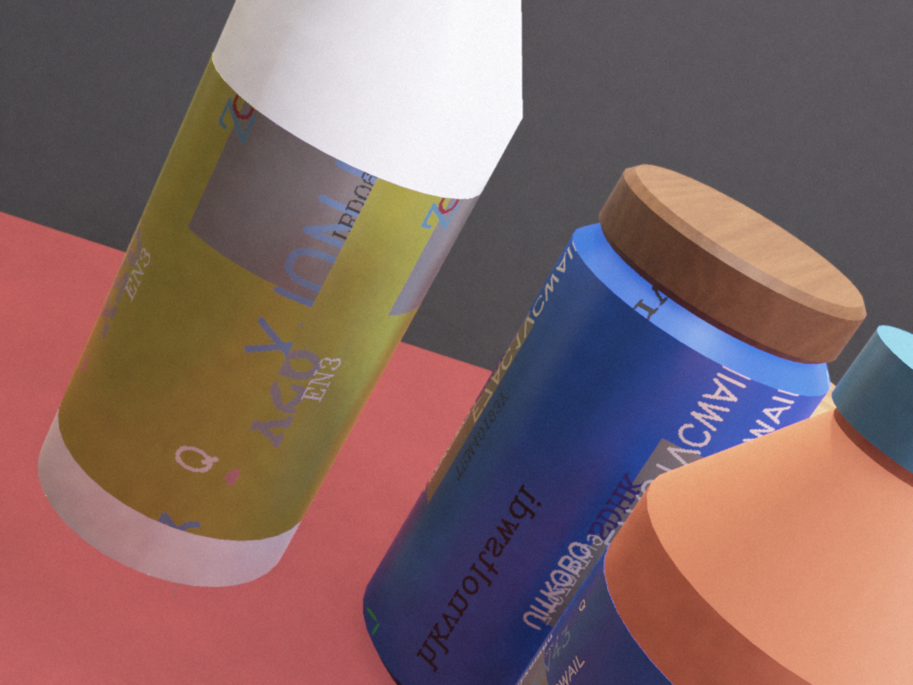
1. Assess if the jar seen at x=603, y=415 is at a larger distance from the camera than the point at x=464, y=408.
no
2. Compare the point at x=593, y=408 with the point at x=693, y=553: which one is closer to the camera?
The nearer one is the point at x=693, y=553.
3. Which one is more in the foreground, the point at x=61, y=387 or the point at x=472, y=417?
The point at x=472, y=417 is closer.
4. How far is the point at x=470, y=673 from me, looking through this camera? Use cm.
The camera is 28.8 cm from the point at x=470, y=673.
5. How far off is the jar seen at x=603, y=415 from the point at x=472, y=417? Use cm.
Straight line: 4.1 cm.
